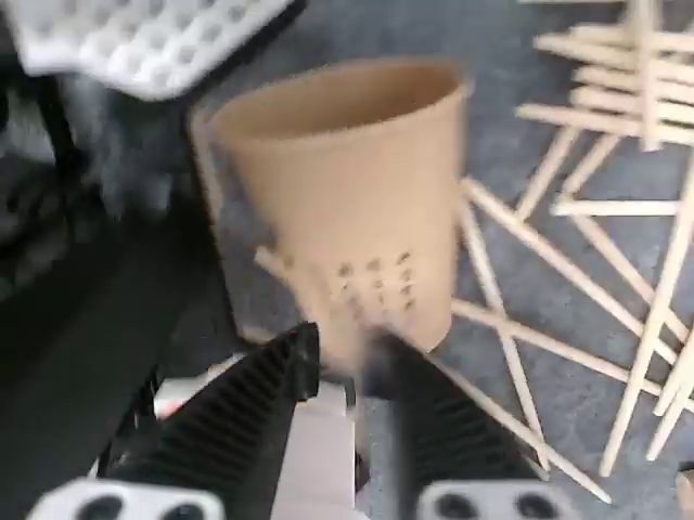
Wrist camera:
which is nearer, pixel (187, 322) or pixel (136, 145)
pixel (136, 145)

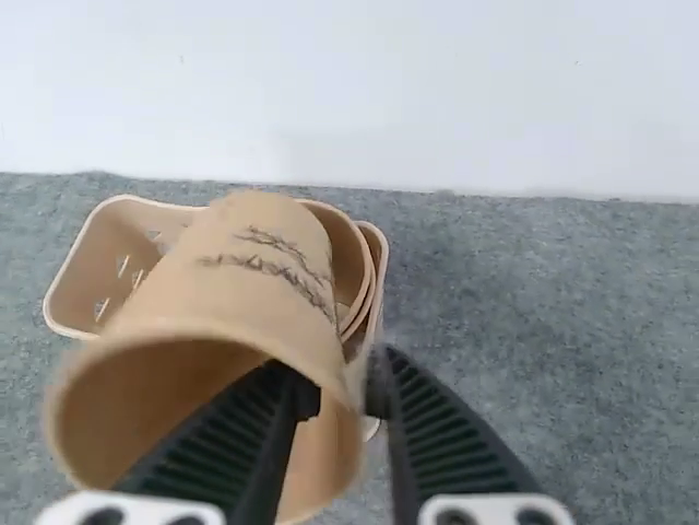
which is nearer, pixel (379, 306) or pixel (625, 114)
pixel (379, 306)

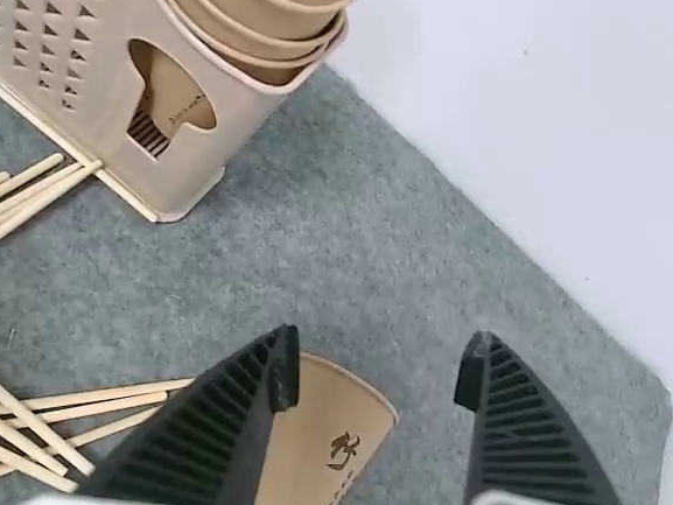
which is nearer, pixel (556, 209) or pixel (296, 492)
pixel (296, 492)

